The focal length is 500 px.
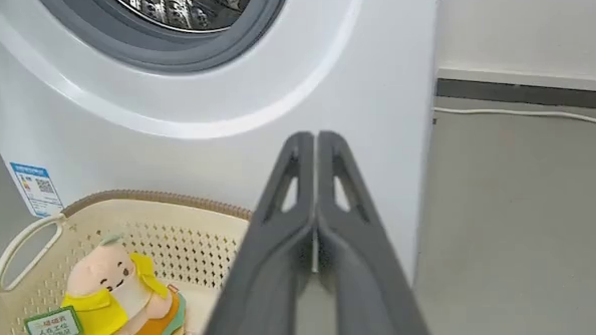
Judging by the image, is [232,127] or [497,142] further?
[497,142]

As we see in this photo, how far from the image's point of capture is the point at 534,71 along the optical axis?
3.141ft

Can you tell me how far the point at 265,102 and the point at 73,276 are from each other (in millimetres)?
286

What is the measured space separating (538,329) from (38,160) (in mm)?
712

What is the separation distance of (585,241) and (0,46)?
845mm

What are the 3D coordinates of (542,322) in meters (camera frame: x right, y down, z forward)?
(0.312, 0.197, 0.642)

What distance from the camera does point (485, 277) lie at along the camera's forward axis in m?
0.70

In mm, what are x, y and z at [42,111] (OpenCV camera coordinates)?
(-336, -74, 646)

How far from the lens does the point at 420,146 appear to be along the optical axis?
50.5 centimetres

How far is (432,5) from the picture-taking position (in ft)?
1.33

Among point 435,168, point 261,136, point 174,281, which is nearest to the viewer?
point 261,136

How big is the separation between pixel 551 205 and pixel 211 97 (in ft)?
1.88

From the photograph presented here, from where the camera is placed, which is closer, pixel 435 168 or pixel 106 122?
pixel 106 122

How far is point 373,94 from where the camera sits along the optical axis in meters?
0.48

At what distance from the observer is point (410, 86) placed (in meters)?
0.47

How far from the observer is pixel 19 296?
0.57 meters

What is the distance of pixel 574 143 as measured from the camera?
0.91 m

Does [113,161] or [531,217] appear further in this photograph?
[531,217]

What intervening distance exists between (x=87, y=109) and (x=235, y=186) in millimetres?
209

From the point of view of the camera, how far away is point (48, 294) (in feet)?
1.99

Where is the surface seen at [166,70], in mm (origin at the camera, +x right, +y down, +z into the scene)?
(-153, -113, 567)

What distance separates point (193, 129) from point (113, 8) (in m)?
0.18

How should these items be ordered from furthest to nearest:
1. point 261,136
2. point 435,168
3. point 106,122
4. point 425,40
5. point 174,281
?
point 435,168 > point 174,281 > point 106,122 > point 261,136 > point 425,40
